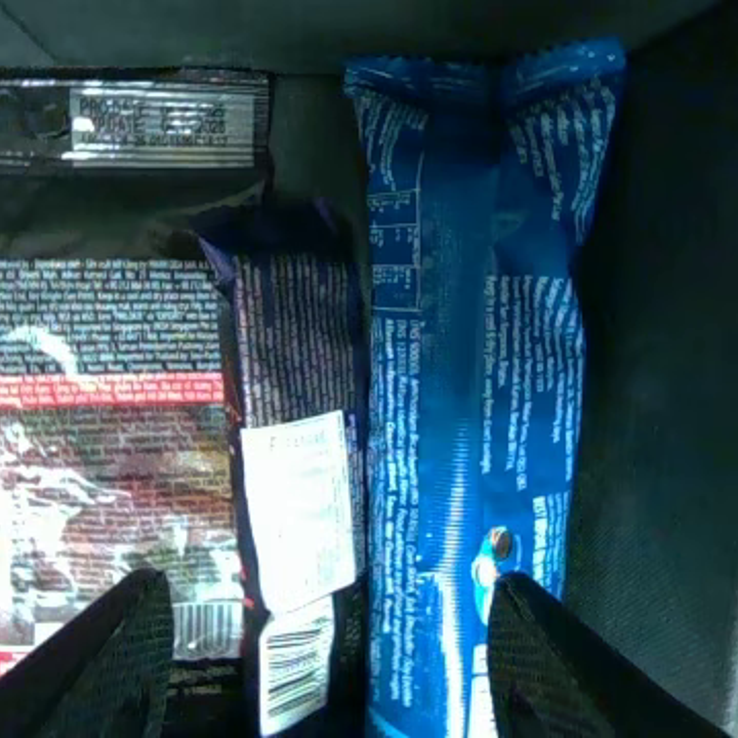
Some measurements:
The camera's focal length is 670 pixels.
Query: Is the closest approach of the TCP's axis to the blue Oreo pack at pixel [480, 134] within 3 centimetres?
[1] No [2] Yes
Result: 1
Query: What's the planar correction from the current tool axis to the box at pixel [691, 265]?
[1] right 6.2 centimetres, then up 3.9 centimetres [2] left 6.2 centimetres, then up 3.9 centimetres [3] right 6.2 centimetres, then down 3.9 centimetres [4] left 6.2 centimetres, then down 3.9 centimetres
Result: 1
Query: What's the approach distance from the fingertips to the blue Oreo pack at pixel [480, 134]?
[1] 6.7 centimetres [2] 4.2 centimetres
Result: 1
